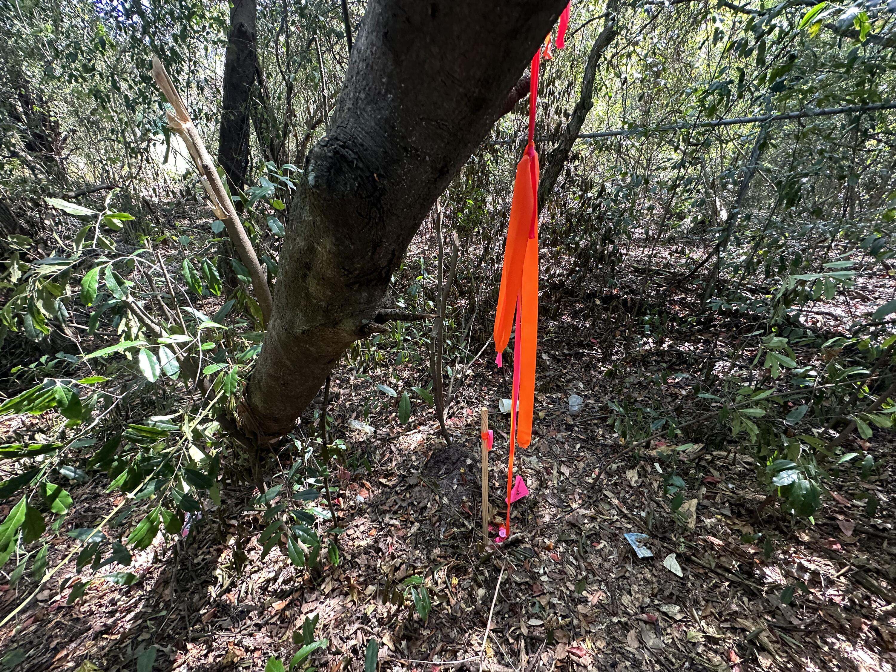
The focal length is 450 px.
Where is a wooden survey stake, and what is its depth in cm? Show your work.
Position in the image: (485, 474)
Edge pixels: (483, 406), (486, 540)
Apparent size = √((486 - 483)² + (540 - 406)²) = 134 px
Actual size ≈ 50.4 cm
Depth = focal length · actual size / apparent size = 450 · 50.4 / 134 = 169.3 cm
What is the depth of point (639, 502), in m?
1.992
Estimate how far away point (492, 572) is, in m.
1.727
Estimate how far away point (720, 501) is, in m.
1.990
